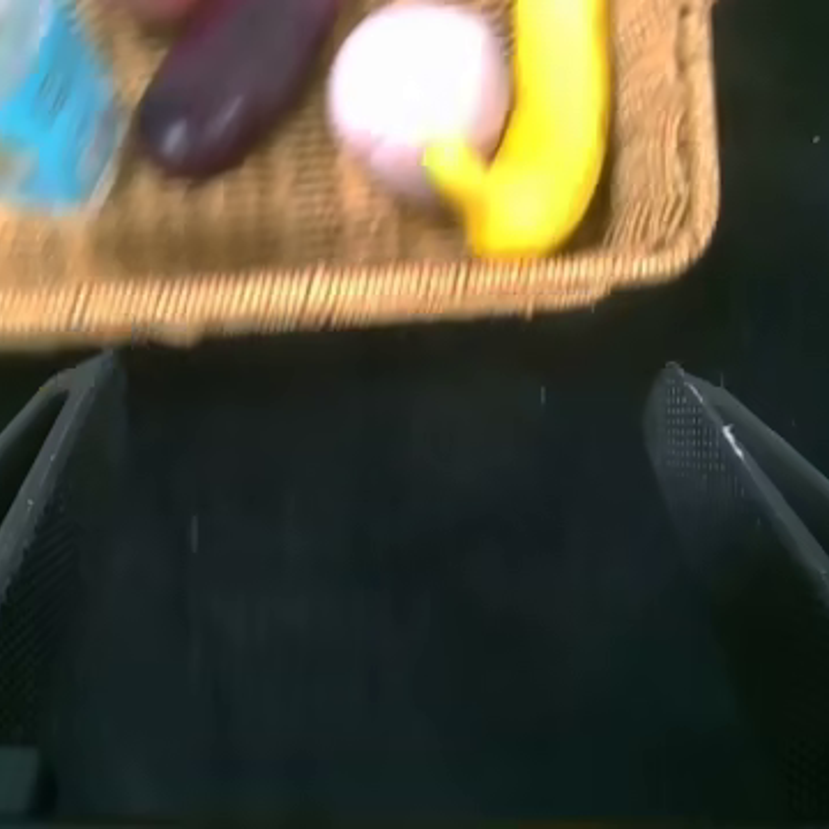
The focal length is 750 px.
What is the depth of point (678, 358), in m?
0.313
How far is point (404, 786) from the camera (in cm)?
30.2
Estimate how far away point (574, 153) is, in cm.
26.0
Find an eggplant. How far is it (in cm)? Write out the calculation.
Location: (229, 84)
Endpoints: (178, 39), (290, 109)
Apparent size = sqrt((290 - 178)**2 + (109 - 39)**2) = 132 px
True size ~ 4.8 cm
Distance = focal length * true size / apparent size = 750 * 4.8 / 132 = 27.3 cm
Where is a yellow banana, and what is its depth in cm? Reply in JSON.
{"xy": [521, 199], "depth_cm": 26.2}
